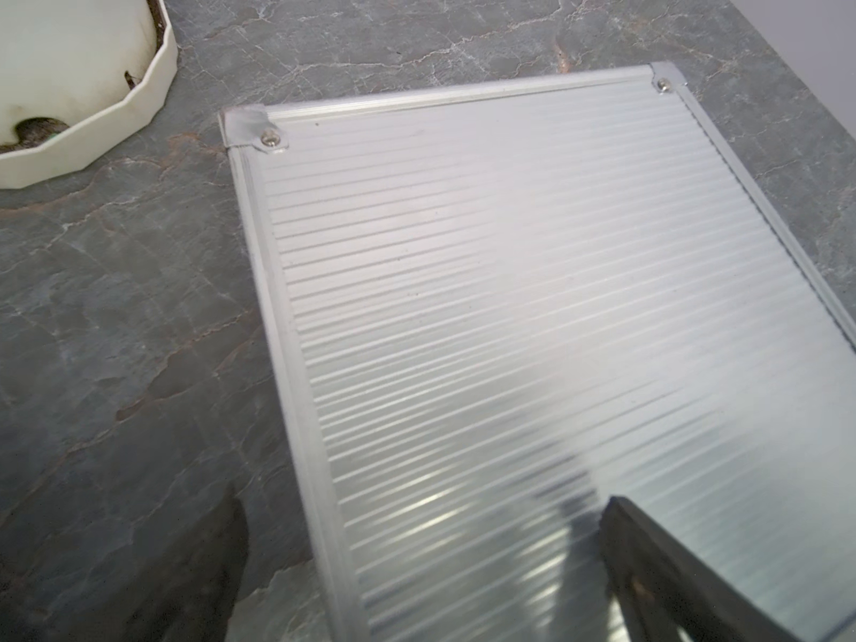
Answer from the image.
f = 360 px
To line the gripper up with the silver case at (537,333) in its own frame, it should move 0.04 meters to the right and 0.04 meters up.
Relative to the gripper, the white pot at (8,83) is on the left.
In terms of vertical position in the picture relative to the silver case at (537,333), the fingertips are further down.
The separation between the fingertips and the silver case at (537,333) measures 0.06 meters.
